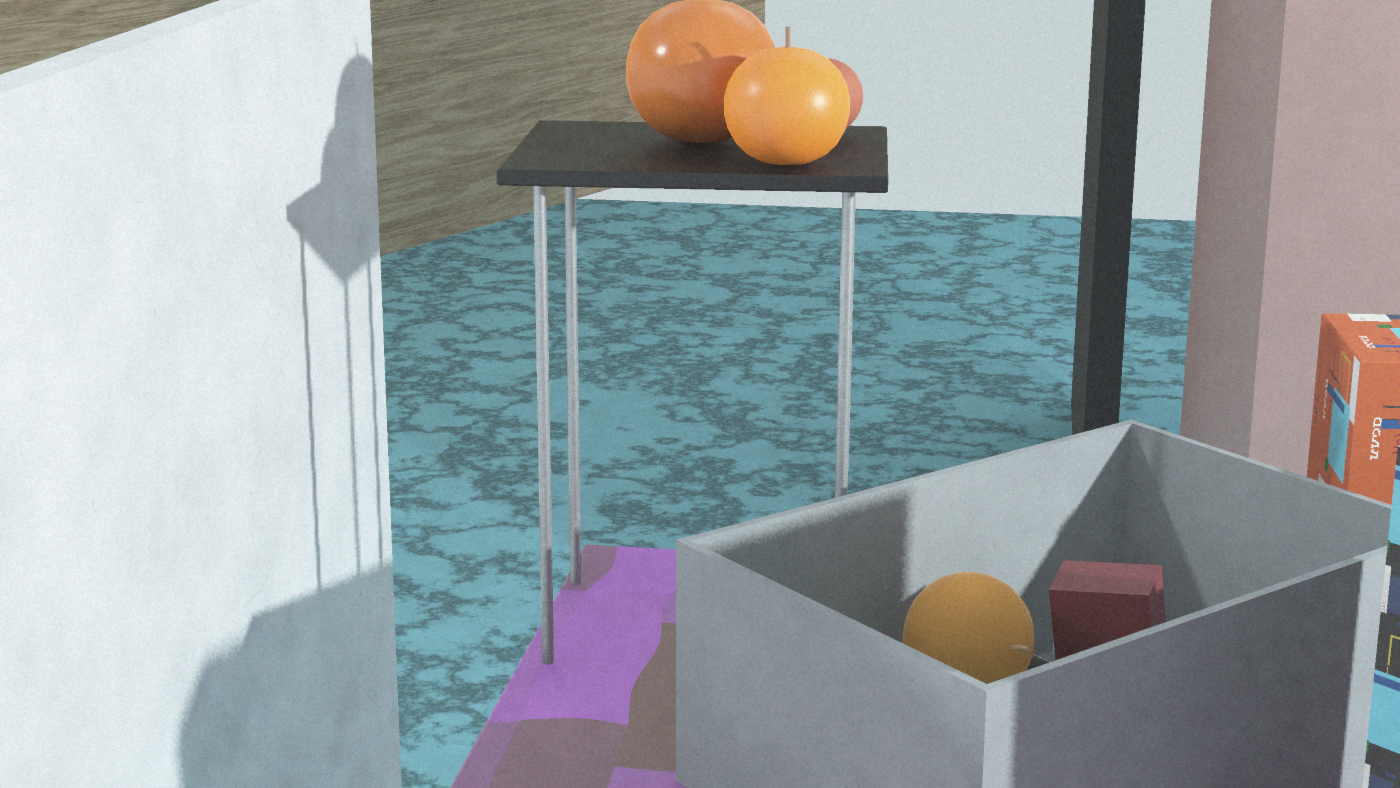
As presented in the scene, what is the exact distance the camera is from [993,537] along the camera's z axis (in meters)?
1.107

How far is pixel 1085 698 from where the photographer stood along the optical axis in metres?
0.870

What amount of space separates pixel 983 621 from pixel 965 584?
2.1 cm

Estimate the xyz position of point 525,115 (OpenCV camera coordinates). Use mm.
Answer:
(-436, -696, 5452)

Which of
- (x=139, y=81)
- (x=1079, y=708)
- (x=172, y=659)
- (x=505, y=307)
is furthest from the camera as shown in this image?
(x=505, y=307)

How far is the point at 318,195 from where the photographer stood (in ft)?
3.842

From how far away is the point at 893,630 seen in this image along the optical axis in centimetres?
107.9

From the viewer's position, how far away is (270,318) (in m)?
1.105

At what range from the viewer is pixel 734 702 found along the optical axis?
0.970m

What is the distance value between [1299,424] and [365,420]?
3.634ft

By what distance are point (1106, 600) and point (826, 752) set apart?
0.172 metres

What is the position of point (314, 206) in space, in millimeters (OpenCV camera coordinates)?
(-206, -100, 1165)

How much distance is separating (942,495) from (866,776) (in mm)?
211

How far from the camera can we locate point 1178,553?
1.141 metres

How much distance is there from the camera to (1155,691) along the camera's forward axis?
0.896 metres

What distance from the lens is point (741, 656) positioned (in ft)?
3.148

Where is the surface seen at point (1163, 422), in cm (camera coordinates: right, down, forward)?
(82.8, 5.1, 389.6)

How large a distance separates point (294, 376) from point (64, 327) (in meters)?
0.284

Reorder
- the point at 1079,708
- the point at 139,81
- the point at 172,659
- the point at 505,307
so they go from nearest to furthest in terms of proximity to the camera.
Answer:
the point at 1079,708 < the point at 139,81 < the point at 172,659 < the point at 505,307

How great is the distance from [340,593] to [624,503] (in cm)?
224.0

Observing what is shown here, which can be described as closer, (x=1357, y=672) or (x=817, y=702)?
(x=817, y=702)
